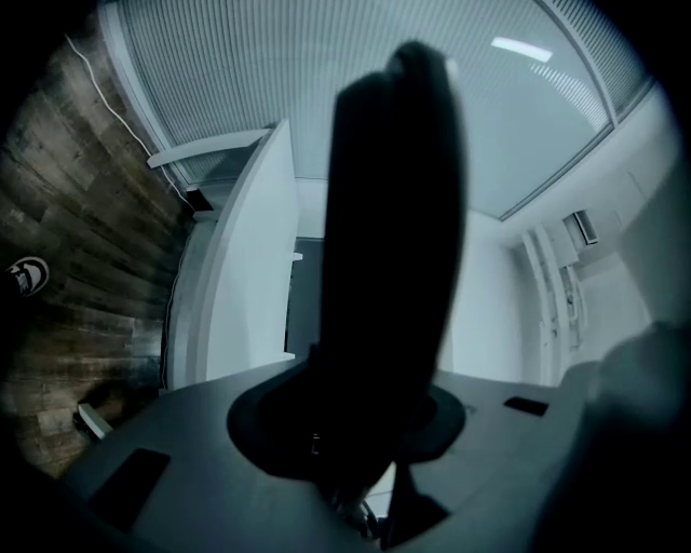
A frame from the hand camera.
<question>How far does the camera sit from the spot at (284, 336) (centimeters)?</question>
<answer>75.4 centimeters</answer>
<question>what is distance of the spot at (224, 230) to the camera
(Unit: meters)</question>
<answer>0.280 meters</answer>
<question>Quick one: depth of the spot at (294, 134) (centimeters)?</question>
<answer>56.5 centimeters</answer>
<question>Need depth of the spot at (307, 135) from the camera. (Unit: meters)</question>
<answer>0.575 meters</answer>
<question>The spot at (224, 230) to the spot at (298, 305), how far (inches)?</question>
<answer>22.7 inches</answer>
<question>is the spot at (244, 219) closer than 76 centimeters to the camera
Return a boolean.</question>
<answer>True</answer>
